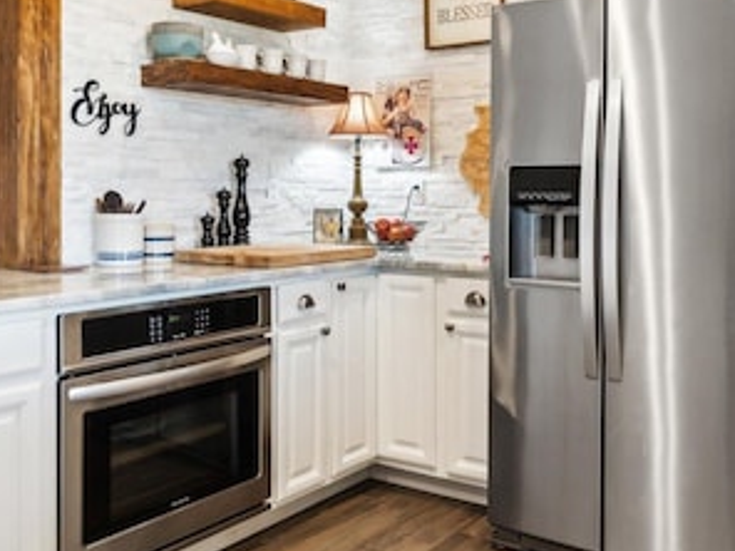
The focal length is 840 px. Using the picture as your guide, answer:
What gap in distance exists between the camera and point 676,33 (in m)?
2.31

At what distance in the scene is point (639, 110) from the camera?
239 centimetres

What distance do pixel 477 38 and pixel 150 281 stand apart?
1.94 meters

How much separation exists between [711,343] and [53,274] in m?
1.99

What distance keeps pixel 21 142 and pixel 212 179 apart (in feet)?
2.91

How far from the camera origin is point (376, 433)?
3360 millimetres

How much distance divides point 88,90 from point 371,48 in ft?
4.99

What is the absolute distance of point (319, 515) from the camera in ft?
10.3

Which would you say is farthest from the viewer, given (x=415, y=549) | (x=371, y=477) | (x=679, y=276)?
(x=371, y=477)

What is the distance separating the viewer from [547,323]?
264 cm

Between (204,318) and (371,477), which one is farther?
(371,477)

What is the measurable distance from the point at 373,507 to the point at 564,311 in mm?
1151

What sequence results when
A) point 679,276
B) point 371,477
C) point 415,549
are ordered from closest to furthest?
point 679,276
point 415,549
point 371,477

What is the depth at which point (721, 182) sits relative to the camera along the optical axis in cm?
228

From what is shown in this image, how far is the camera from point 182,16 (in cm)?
326

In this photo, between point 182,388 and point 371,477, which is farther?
point 371,477

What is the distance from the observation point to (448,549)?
9.31 ft

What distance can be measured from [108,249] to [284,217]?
111 cm

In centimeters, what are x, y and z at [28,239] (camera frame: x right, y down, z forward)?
(-109, -12, 276)

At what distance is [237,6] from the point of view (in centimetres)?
316

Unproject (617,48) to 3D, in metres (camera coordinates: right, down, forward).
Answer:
(0.75, -0.68, 2.42)

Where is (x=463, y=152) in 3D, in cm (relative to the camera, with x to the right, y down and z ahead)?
(43, -55, 370)

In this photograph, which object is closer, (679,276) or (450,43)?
(679,276)
